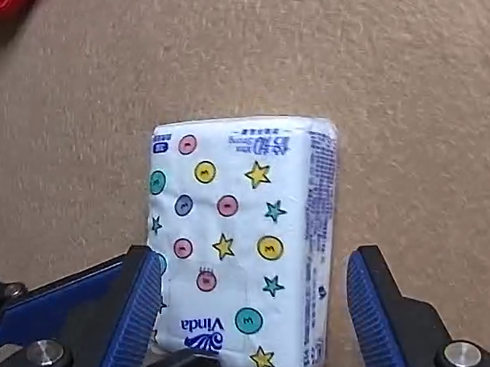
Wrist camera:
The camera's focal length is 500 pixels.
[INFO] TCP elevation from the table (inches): 1.0
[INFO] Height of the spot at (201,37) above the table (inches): 0.0
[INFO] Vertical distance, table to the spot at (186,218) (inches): 1.1
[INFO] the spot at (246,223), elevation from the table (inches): 1.1
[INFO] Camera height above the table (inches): 5.6
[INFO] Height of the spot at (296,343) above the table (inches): 0.9
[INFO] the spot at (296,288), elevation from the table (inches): 1.0
